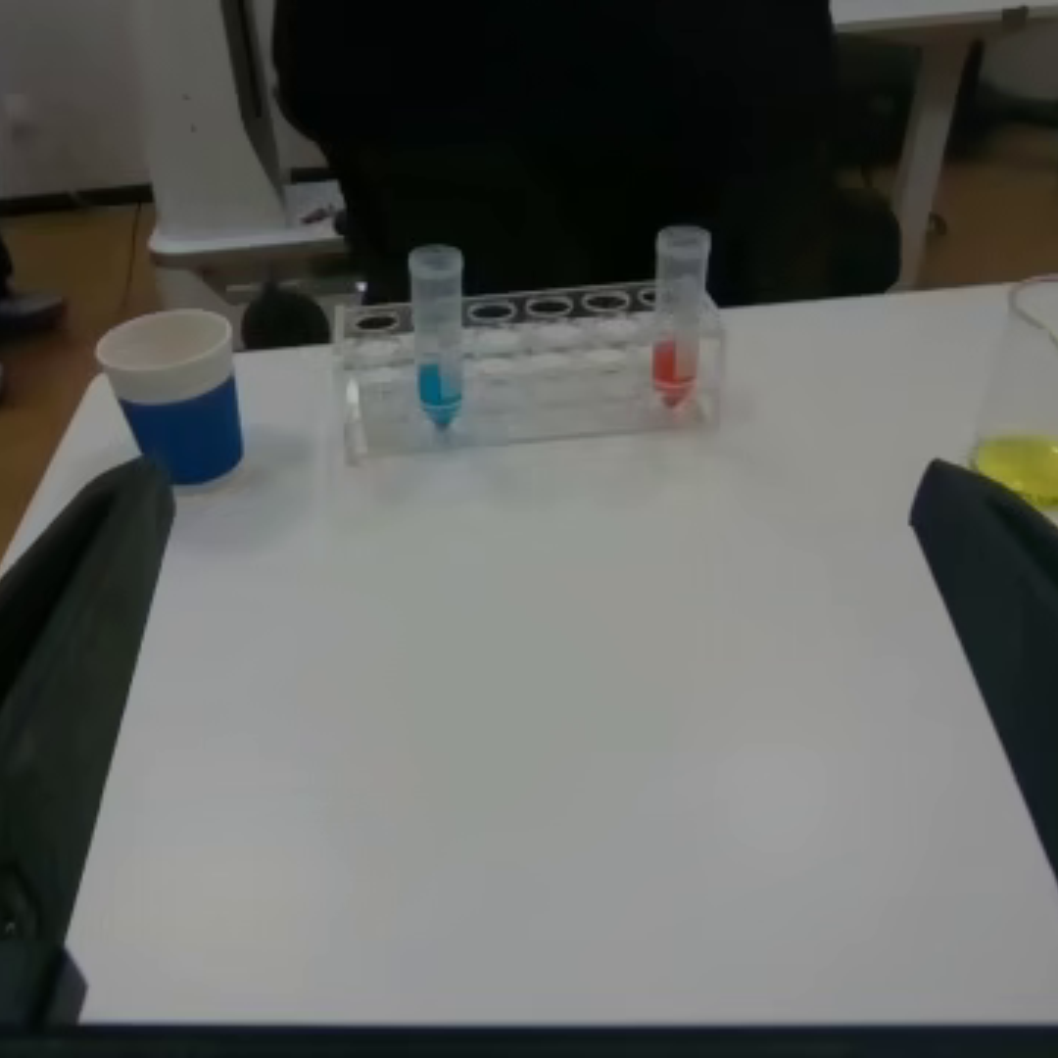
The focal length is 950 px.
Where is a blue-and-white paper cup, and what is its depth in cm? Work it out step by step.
Location: (163, 354)
Edge pixels: (161, 312), (179, 484)
Size in the image = sqrt((179 - 161)^2 + (484 - 312)^2) = 173 px
Actual size ≈ 10.6 cm
Distance = focal length * actual size / size in the image = 950 * 10.6 / 173 = 58.2 cm
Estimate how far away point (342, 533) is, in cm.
54.1
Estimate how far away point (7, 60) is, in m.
3.090
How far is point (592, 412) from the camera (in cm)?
60.4
